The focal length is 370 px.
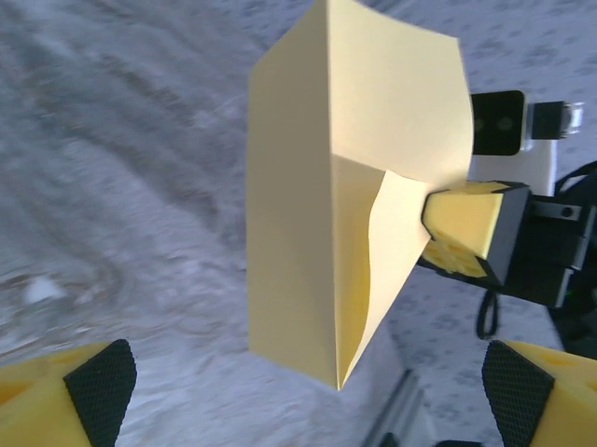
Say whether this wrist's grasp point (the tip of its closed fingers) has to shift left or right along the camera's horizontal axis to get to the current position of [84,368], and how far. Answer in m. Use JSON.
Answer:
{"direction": "left", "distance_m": 0.046}

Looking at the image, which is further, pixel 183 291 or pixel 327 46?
pixel 183 291

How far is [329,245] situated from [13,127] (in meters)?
0.26

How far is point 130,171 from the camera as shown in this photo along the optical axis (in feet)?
1.11

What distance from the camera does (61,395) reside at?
68mm

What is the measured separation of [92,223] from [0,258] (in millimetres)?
69

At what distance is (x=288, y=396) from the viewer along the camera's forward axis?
0.41 metres

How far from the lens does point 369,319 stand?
0.504 feet

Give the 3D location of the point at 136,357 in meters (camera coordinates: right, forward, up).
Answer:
(-0.128, 0.280, -0.103)

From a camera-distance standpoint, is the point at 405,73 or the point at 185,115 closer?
the point at 405,73

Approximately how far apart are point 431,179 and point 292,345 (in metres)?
0.11

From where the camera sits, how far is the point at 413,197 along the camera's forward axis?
6.96 inches

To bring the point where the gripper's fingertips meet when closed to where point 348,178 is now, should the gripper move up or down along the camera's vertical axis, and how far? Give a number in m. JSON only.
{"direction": "up", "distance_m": 0.055}

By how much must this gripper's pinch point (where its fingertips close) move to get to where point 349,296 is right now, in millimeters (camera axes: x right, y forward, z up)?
(18, 63, 4)

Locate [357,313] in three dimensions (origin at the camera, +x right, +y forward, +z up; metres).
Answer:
(0.023, 0.155, -0.038)

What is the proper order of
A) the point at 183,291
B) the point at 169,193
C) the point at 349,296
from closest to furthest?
1. the point at 349,296
2. the point at 183,291
3. the point at 169,193

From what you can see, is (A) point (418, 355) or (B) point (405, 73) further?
(A) point (418, 355)

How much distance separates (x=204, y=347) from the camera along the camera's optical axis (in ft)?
1.11

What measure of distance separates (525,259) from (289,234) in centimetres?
14.6

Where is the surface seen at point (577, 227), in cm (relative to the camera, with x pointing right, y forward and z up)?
(15.9, 20.9, -0.2)

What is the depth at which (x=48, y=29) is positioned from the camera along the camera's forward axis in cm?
32.1

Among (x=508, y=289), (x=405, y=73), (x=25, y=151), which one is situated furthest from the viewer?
(x=25, y=151)

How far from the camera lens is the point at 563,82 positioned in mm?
620

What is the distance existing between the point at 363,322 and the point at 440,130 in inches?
4.40

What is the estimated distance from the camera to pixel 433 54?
0.666 ft

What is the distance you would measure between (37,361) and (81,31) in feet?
1.26

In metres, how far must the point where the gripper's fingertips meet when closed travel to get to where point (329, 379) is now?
0.07
